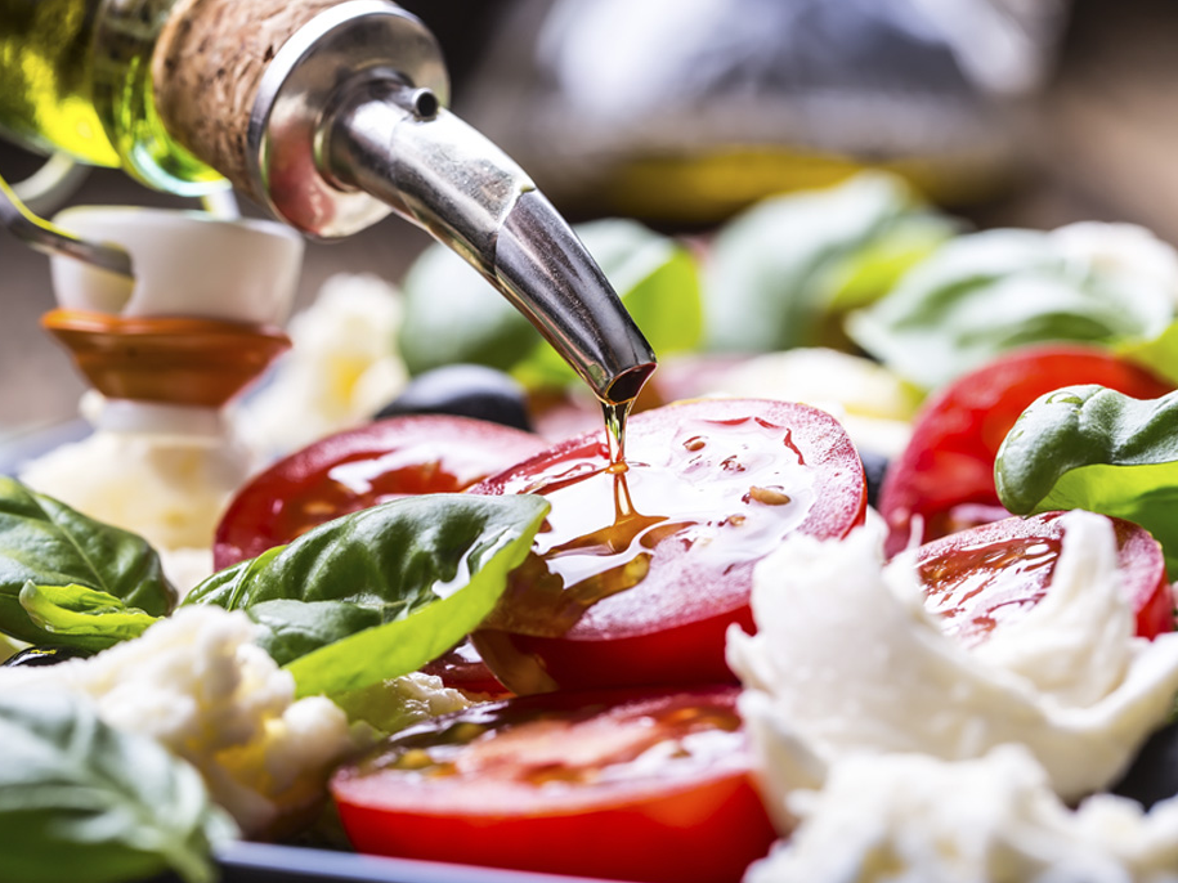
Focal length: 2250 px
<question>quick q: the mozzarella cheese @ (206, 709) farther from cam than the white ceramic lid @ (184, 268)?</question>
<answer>no</answer>
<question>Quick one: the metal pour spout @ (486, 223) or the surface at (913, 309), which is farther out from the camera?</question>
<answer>the surface at (913, 309)</answer>
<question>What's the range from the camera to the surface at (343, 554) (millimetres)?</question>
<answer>254 millimetres</answer>
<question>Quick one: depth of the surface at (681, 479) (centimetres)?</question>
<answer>26.4 centimetres</answer>
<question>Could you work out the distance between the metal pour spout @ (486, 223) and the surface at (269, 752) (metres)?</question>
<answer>0.081 metres</answer>
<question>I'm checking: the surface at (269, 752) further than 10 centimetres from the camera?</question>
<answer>yes</answer>
